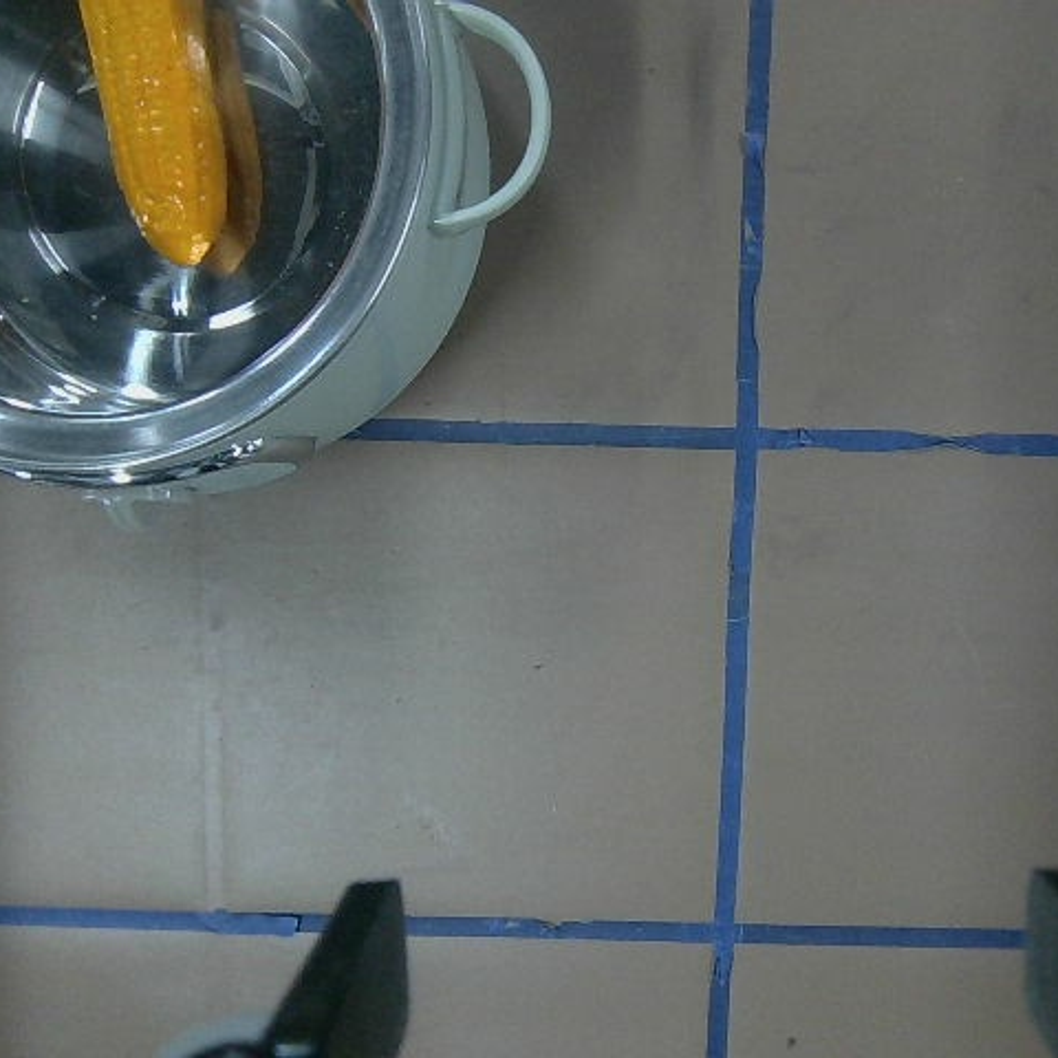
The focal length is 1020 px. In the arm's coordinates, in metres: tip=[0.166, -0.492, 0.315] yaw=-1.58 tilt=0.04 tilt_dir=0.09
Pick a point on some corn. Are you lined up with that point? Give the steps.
Corn: at (146, 42)
Going straight down, the gripper lands at: (665, 619)
Error right in the image ≈ -0.183 m
Error up in the image ≈ 0.224 m
Image right, in the arm's axes = (cos(yaw), sin(yaw)) = (cos(-1.58), sin(-1.58)) = (-0.009, -1.000)
Image up, in the arm's axes = (-sin(yaw), cos(yaw)) = (1.000, -0.009)
Move = error right × image right + error up × image up = -0.183 × (-0.009, -1.000) + 0.224 × (1.000, -0.009) = (0.226, 0.181) m
Goal = tip + move = (0.166, -0.492) + (0.226, 0.181) = (0.392, -0.311) m
Length of the move = √(0.226² + 0.181²) = 0.290 m
Lined up (within 0.02 m)? 0.290 ≥ 0.02, so no
